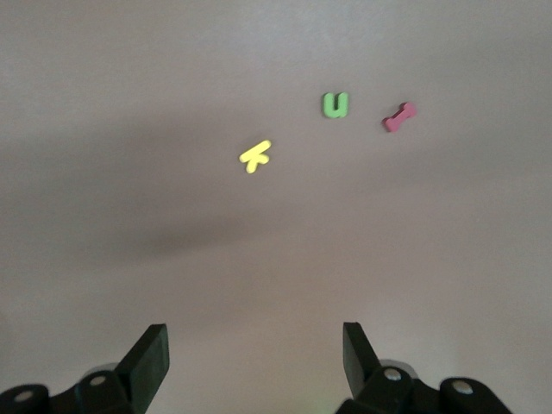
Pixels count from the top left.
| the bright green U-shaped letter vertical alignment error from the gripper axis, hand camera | up by 14.3 cm |
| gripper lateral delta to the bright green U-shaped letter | right by 7.0 cm |
